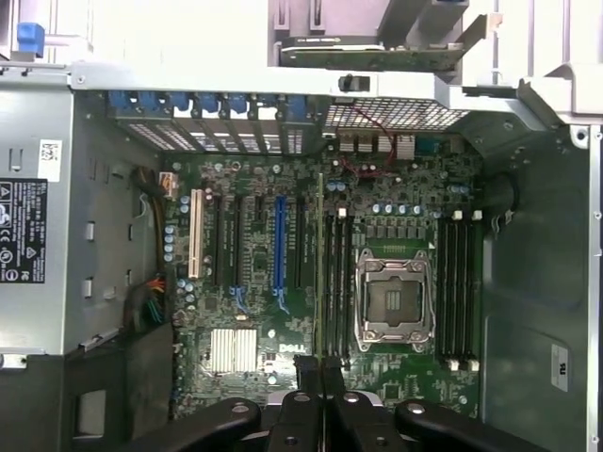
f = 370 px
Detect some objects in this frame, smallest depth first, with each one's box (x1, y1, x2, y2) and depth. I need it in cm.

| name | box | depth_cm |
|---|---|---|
| metal computer case | [0, 63, 603, 451] | 28.1 |
| green computer motherboard | [163, 137, 481, 417] | 37.2 |

